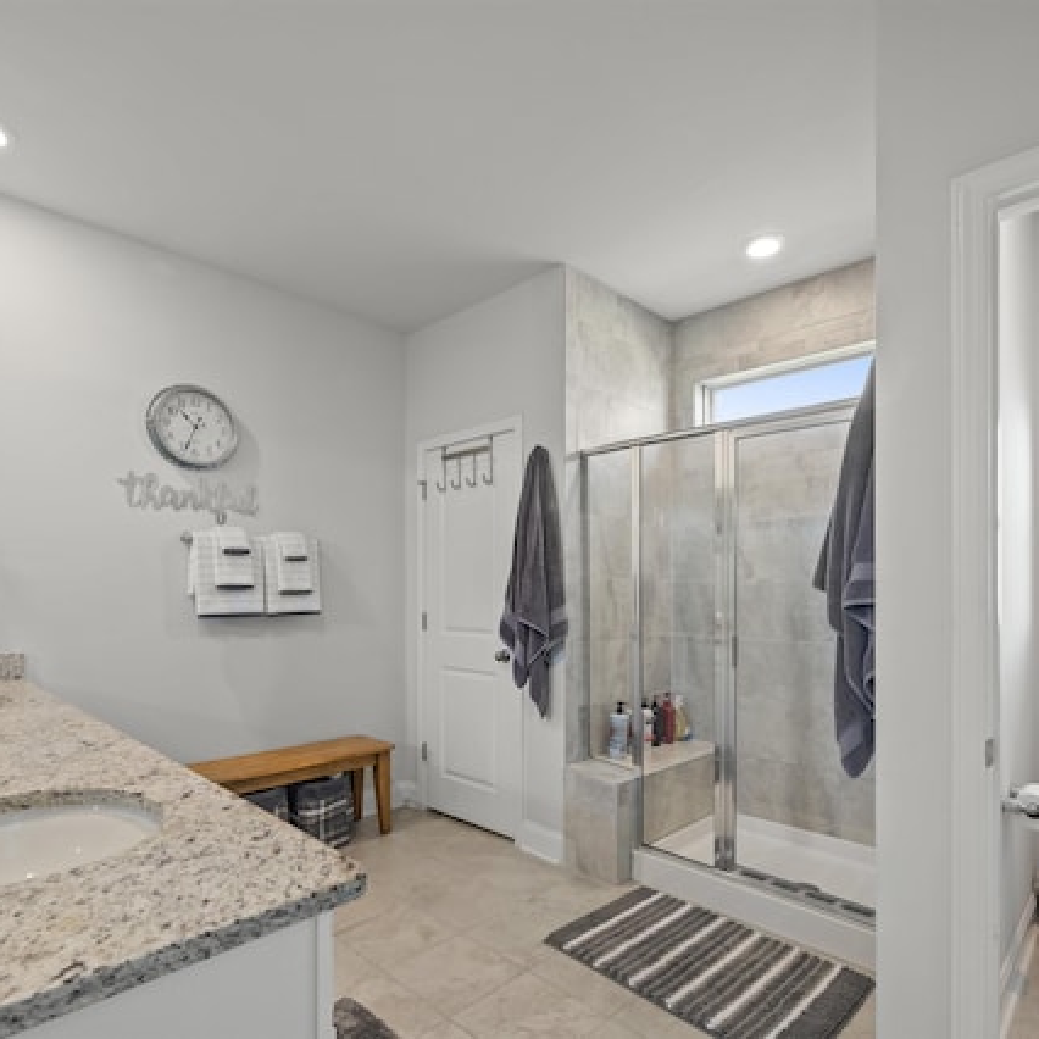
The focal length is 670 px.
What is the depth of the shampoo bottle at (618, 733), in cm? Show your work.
Opposite edges: (620, 700), (617, 758)
True span ≈ 27.2 cm
Apparent span = √((620 - 617)² + (758 - 700)²) = 58 px
Depth = focal length × true span / apparent span = 670 × 27.2 / 58 = 314.2 cm
